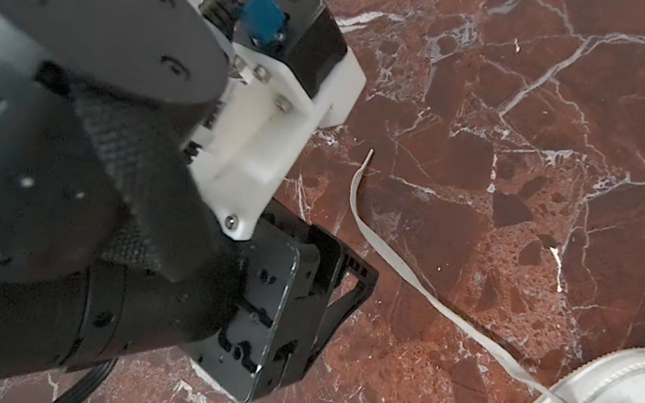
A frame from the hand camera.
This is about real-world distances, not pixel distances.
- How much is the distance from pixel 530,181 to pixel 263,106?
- 18.7 cm
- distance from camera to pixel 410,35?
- 42.2 cm
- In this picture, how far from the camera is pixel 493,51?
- 36.8 cm
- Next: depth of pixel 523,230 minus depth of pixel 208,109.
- 17.3 cm
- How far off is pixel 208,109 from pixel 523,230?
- 23.3 cm
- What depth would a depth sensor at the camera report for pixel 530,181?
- 30.7 cm
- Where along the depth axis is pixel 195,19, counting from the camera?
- 14.4 cm
